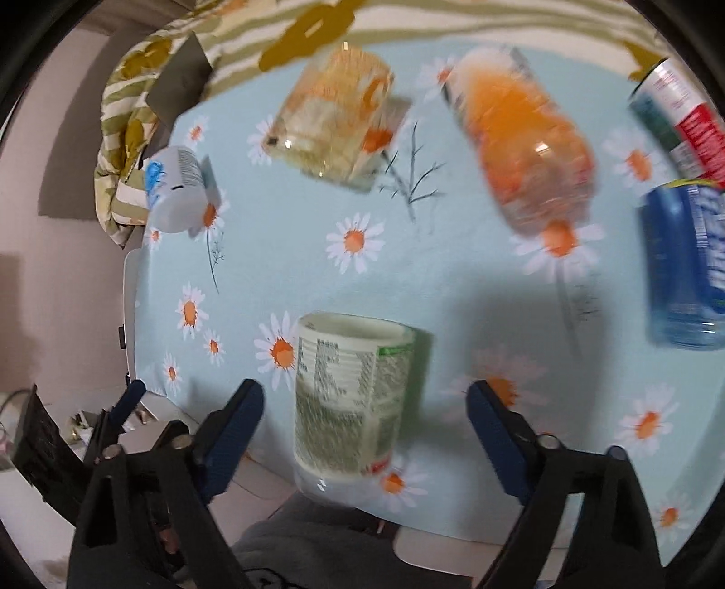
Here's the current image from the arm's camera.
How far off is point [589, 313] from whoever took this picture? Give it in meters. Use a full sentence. From the look of it, point [589, 313] is 0.122 metres from the camera.
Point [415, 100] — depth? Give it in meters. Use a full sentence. The distance between the lens and point [415, 100] is 0.149 metres.
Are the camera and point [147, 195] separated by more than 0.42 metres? No
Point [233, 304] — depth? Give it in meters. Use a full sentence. The camera is separated from point [233, 304] by 0.223 metres.
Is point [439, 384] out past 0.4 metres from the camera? No
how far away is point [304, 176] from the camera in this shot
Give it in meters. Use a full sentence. The distance between the camera and point [304, 176] comes out to 0.186 metres.
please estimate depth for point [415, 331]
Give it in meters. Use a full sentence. From where the picture was taken, point [415, 331] is about 0.164 metres away.
